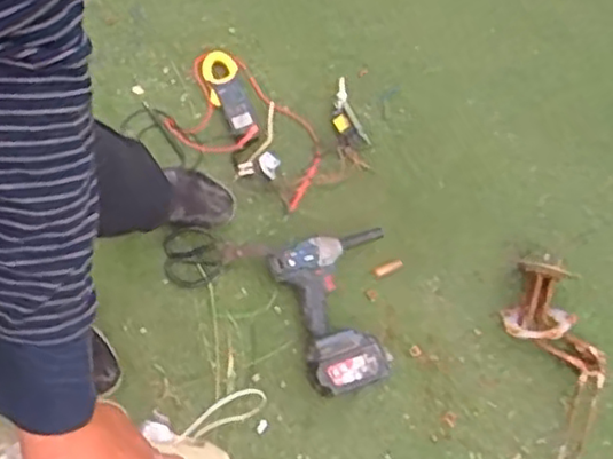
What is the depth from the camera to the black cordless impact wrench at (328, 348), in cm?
132.9
